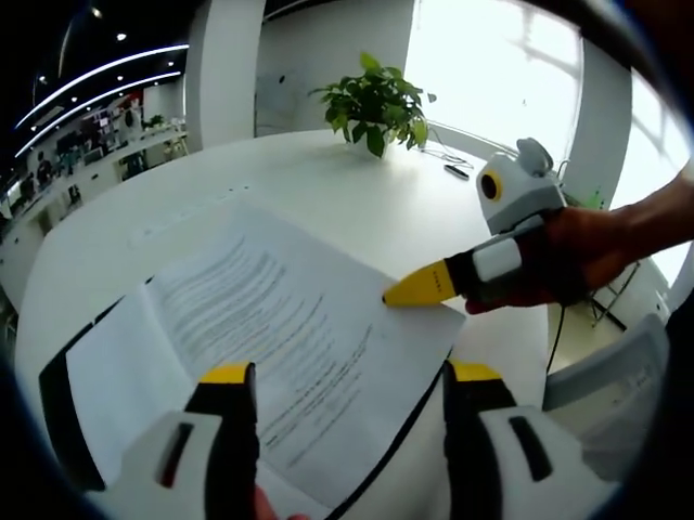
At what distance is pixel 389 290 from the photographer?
159 millimetres

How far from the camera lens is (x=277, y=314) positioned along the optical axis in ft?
0.66

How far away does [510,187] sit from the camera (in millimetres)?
147

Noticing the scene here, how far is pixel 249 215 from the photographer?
34.6 centimetres

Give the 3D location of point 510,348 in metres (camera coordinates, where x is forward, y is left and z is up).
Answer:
(0.201, -0.184, -0.101)

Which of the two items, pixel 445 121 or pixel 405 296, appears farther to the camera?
pixel 445 121

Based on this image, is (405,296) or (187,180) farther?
(187,180)

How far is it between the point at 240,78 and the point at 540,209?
299.6 centimetres

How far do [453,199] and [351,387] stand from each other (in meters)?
0.51

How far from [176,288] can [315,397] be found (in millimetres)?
190

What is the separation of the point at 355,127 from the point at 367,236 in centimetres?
46.9

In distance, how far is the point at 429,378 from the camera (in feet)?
0.53

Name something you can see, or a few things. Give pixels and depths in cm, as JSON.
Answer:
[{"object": "plant", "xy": [373, 104], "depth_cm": 58.1}]

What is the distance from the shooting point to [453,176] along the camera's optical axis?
728mm

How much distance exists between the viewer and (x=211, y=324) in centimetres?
17.9

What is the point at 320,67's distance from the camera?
6.610 feet

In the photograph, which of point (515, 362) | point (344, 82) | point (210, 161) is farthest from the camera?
point (210, 161)

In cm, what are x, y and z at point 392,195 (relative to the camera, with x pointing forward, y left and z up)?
(47.3, -9.0, 13.9)
